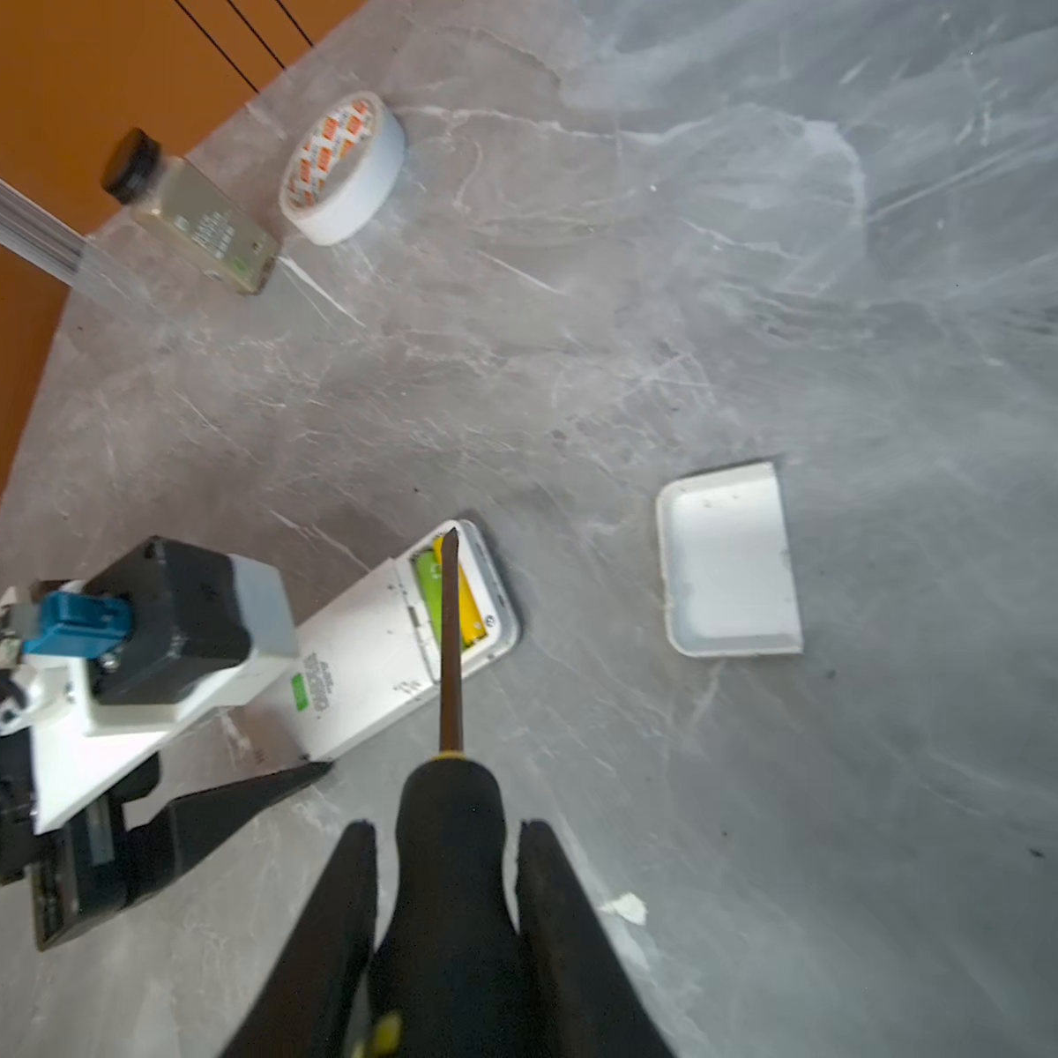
Operator: Longest visible extent of the loose white battery cover, in cm?
Robot: Approx. 5.7 centimeters
Operator: Compute the depth of the loose white battery cover in camera coordinates. Use cm.
Robot: Approx. 19.2 centimeters
